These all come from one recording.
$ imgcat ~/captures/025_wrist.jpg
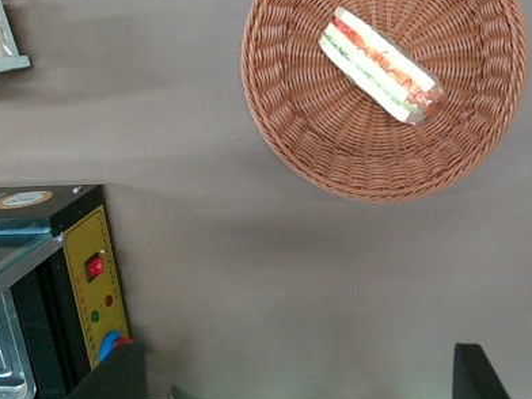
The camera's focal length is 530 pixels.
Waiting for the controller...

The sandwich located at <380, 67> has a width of 5.1 cm.
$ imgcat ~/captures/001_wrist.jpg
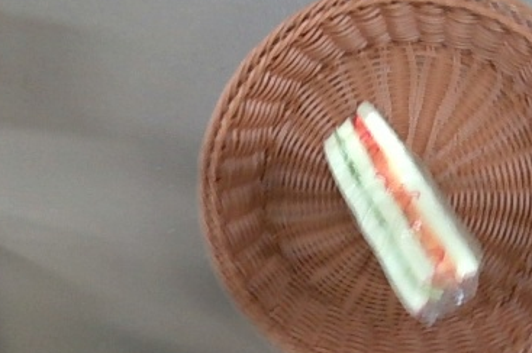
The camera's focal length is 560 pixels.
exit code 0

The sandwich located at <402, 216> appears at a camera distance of 34.6 cm.
